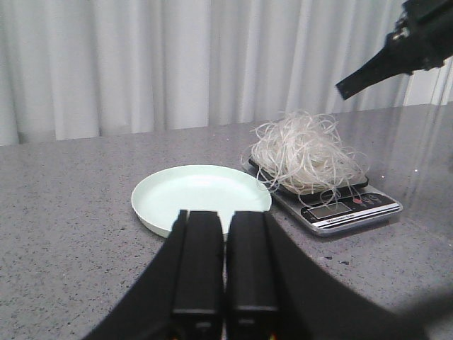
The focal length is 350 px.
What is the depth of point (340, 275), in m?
0.364
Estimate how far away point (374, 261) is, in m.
0.387
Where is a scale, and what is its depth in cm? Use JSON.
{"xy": [356, 212], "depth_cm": 44.2}
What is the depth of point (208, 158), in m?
0.635
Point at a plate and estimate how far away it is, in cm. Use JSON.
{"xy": [224, 190], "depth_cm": 51.1}
